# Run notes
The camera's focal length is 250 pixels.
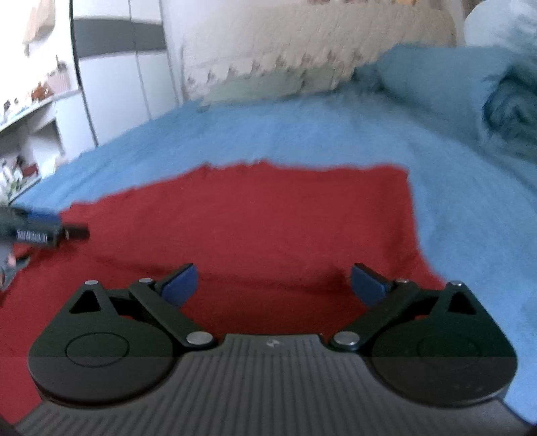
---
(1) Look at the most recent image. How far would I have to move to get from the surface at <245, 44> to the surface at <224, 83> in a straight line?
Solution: 11 inches
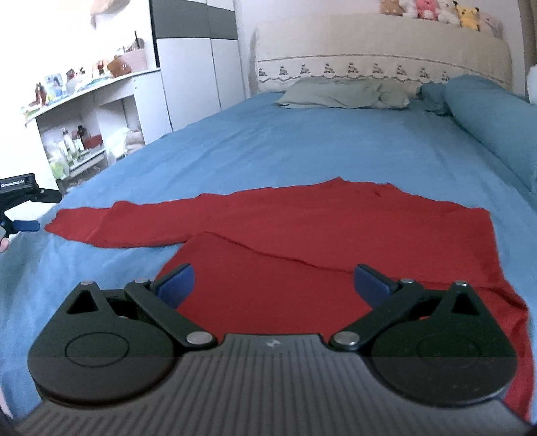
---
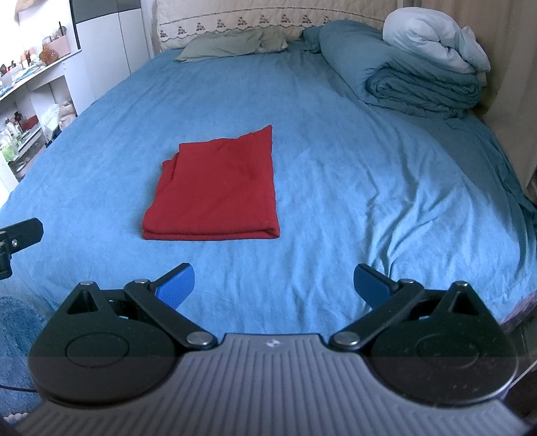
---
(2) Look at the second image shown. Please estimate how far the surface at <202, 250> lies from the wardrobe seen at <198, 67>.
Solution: 61 inches
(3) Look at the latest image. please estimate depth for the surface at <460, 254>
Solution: 14 inches
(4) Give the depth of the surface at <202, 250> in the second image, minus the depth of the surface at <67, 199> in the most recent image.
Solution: -5 inches
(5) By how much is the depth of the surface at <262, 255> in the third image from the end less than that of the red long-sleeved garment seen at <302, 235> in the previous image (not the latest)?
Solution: 7 inches
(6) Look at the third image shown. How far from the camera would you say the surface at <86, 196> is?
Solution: 20 inches
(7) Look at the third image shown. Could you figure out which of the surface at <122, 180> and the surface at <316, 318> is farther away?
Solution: the surface at <122, 180>
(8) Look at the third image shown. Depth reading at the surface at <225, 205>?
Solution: 18 inches
